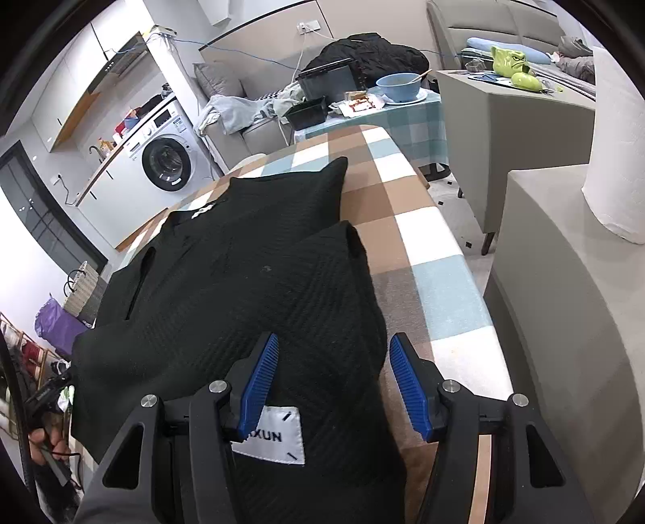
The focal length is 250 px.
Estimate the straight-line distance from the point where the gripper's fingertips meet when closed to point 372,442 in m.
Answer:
0.065

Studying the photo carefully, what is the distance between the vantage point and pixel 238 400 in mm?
71

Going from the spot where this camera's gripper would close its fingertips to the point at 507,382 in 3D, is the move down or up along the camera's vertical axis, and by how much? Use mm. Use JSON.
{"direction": "down", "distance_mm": 34}

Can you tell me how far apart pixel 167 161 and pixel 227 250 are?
2205 millimetres

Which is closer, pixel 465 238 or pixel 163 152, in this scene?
pixel 465 238

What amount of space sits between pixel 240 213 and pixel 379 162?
8.65 inches

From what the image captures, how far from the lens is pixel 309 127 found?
869mm

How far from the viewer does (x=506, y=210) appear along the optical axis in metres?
0.181

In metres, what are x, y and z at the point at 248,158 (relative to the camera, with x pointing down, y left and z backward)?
(-0.823, 0.584, -1.486)

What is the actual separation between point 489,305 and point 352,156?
0.299 m

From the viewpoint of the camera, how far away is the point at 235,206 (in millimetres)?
365

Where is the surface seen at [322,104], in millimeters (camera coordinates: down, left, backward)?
(-697, 46, -812)

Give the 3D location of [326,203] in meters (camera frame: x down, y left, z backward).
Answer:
(-0.085, 0.008, -0.272)

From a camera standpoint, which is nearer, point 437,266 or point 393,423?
point 393,423

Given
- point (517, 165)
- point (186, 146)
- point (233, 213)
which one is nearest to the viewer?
point (233, 213)

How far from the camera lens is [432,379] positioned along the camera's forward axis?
8.0 centimetres

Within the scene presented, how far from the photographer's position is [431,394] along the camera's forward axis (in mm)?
73

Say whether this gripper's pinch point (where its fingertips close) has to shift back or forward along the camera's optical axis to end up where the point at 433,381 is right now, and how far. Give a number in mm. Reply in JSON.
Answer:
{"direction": "back", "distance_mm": 51}

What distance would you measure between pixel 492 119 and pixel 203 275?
0.605m

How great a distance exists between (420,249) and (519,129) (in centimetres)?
47.3

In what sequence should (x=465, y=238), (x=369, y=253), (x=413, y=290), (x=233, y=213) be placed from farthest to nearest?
(x=465, y=238) > (x=233, y=213) > (x=369, y=253) > (x=413, y=290)

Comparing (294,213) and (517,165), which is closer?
(294,213)

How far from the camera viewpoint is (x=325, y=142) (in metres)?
0.439

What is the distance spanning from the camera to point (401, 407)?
143 millimetres

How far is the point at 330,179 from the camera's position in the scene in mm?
284

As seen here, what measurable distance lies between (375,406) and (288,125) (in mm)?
1660

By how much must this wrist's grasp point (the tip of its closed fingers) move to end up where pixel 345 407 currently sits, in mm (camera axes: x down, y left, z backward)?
(41, -6, -4)
